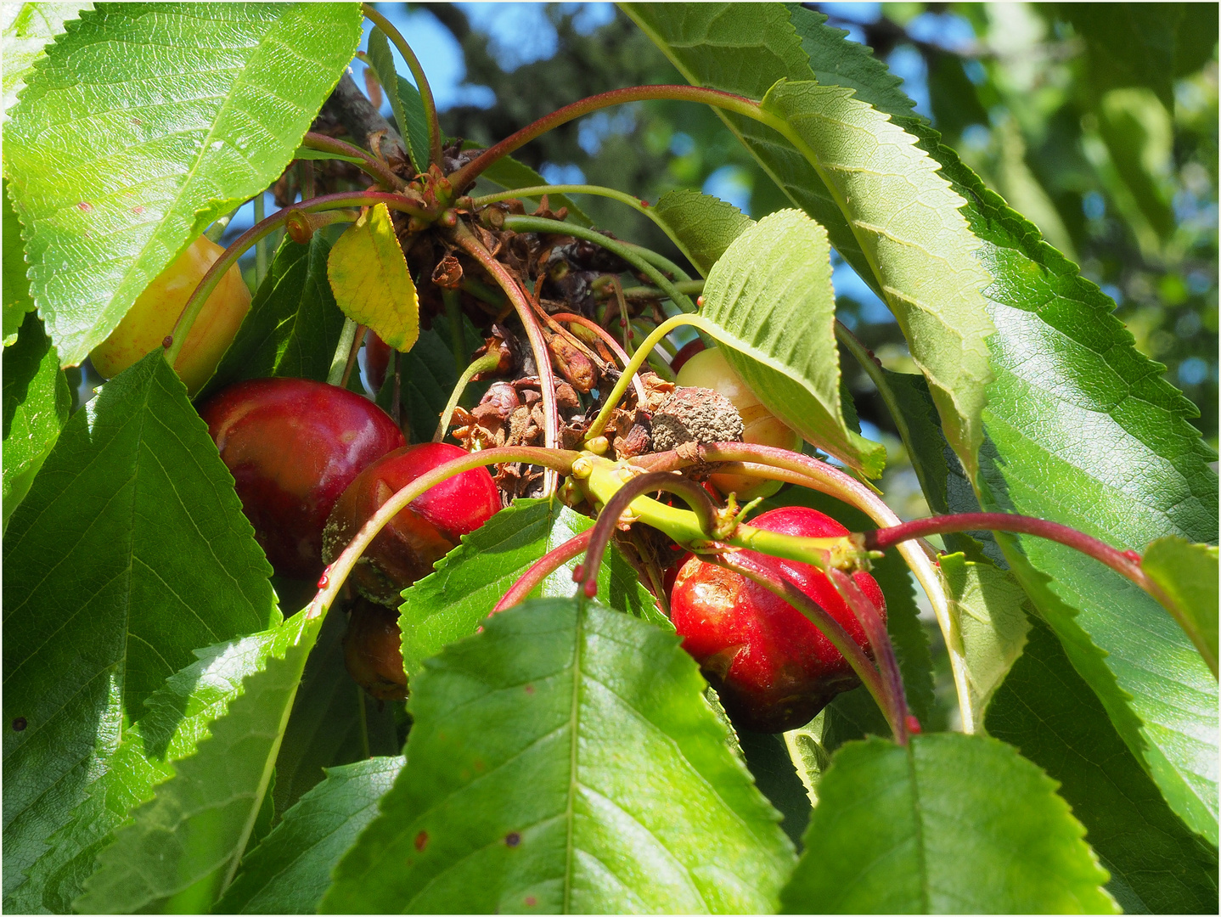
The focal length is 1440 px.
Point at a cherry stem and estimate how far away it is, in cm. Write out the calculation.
Pixel: (852, 496)
Edge pixels: (719, 442), (976, 723)
Size in the image = √((976 - 719)² + (723 - 442)²) = 381 px
True size ≈ 3.6 cm
Depth = focal length × true size / size in the image = 1440 × 3.6 / 381 = 13.6 cm
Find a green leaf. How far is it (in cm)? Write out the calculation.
Pixel: (499, 569)
Edge pixels: (402, 608), (612, 547)
Size in the image = √((612 - 402)² + (608 - 547)²) = 219 px
True size ≈ 2.1 cm
Depth = focal length × true size / size in the image = 1440 × 2.1 / 219 = 13.8 cm
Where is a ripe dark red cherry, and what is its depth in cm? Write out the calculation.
Pixel: (768, 632)
Edge pixels: (763, 514), (775, 732)
Size in the image = √((775 - 763)² + (732 - 514)²) = 218 px
True size ≈ 2.1 cm
Depth = focal length × true size / size in the image = 1440 × 2.1 / 218 = 13.9 cm
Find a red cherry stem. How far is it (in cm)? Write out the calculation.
Pixel: (531, 332)
Edge pixels: (460, 222), (558, 481)
Size in the image = √((558 - 460)² + (481 - 222)²) = 277 px
True size ≈ 3.0 cm
Depth = focal length × true size / size in the image = 1440 × 3.0 / 277 = 15.6 cm
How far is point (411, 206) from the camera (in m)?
0.165
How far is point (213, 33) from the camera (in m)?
0.140
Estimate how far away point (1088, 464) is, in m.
0.148
